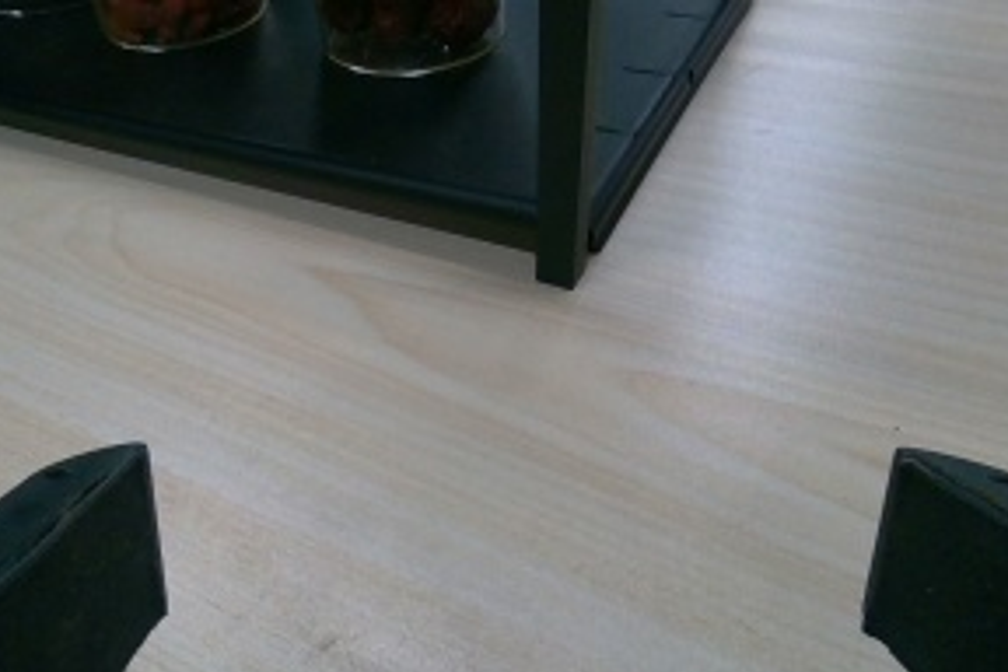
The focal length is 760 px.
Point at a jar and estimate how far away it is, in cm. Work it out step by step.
Position in the image: (393, 36)
Opposite edges: (327, 38), (498, 38)
Size in pixels = 498 - 327 = 171 px
True size ≈ 5.8 cm
Distance = focal length * true size / size in pixels = 760 * 5.8 / 171 = 25.8 cm
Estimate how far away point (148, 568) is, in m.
0.089
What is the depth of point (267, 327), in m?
0.187
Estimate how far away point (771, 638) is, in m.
0.127
